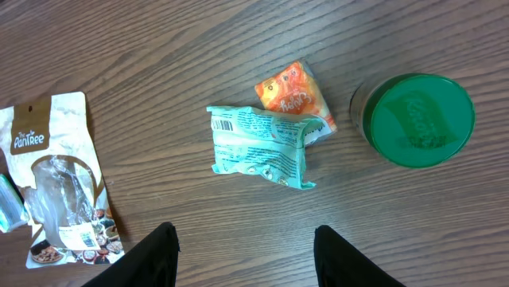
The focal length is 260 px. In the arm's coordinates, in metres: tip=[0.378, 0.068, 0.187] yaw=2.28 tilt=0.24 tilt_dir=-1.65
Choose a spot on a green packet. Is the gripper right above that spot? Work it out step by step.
Green packet: pixel (257, 135)
Where the gripper would land: (280, 139)
Gap right in the image: about -0.023 m
Gap up in the image: about 0.000 m
Image right, in the arm's axes = (cos(yaw), sin(yaw)) = (cos(2.28), sin(2.28)) = (-0.651, 0.759)
Image up, in the arm's axes = (-sin(yaw), cos(yaw)) = (-0.759, -0.651)
Move = gap right * image right + gap up * image up = -0.023 * (-0.651, 0.759) + 0.000 * (-0.759, -0.651) = (0.015, -0.017) m
New position = tip + move = (0.378, 0.068) + (0.015, -0.017) = (0.393, 0.051) m
Distance to move = sqrt(0.015^2 + (-0.017)^2) = 0.023 m
Lined up (within 0.02 m)? 0.023 >= 0.02, so no
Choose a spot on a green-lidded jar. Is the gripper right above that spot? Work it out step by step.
Green-lidded jar: pixel (412, 111)
Where the gripper would land: (280, 139)
Gap right in the image: about 0.092 m
Gap up in the image: about 0.034 m
Image right, in the arm's axes = (cos(yaw), sin(yaw)) = (cos(2.28), sin(2.28)) = (-0.651, 0.759)
Image up, in the arm's axes = (-sin(yaw), cos(yaw)) = (-0.759, -0.651)
Move = gap right * image right + gap up * image up = 0.092 * (-0.651, 0.759) + 0.034 * (-0.759, -0.651) = (-0.086, 0.048) m
New position = tip + move = (0.378, 0.068) + (-0.086, 0.048) = (0.292, 0.116) m
Distance to move = sqrt((-0.086)^2 + 0.048^2) = 0.098 m
Lined up (within 0.02 m)? 0.098 >= 0.02, so no
